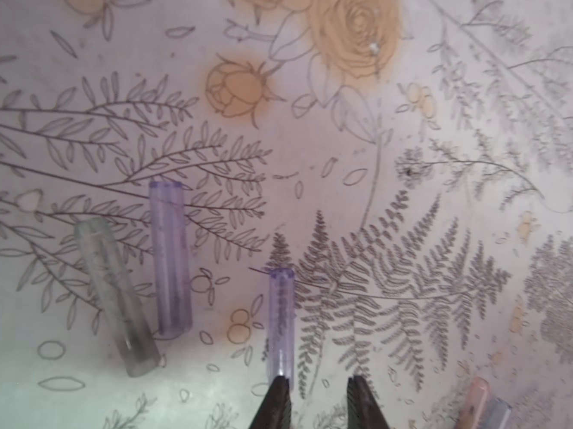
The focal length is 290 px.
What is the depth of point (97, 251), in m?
0.085
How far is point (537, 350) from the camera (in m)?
0.202
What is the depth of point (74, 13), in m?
0.077
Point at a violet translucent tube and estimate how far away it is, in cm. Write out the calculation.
Position in the image: (164, 190)
Edge pixels: (165, 181), (176, 336)
Size in pixels = sqrt((176 - 165)^2 + (336 - 181)^2) = 155 px
Real size: about 4.8 cm
Distance = focal length * real size / size in pixels = 290 * 4.8 / 155 = 9.0 cm
